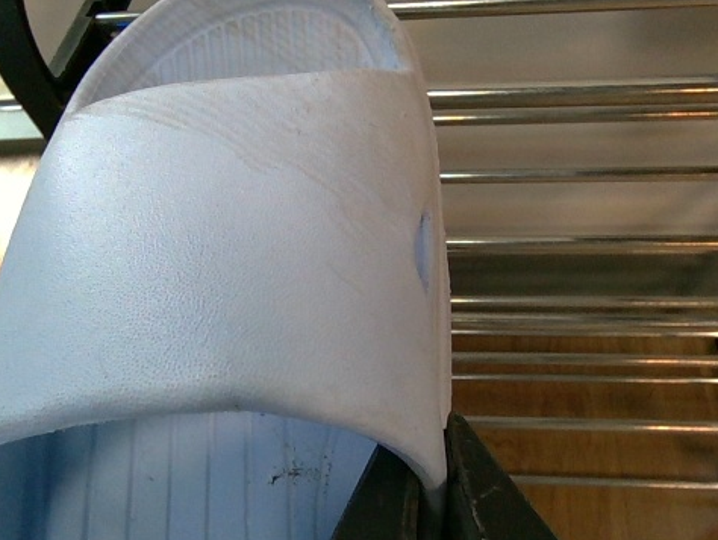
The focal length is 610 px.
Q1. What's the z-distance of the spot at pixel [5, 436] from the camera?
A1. It's roughly 7.7 centimetres from the lens.

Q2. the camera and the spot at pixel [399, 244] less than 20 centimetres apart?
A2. Yes

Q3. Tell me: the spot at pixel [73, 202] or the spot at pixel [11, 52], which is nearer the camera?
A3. The closer one is the spot at pixel [73, 202].

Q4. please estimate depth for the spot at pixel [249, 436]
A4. It's about 14.0 centimetres away.

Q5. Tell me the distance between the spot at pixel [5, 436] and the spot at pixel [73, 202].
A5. approx 3.7 centimetres

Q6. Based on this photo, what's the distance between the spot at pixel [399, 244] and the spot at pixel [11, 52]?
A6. It comes to 21.2 centimetres.

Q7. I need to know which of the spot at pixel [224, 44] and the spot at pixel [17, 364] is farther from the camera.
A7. Looks like the spot at pixel [224, 44].

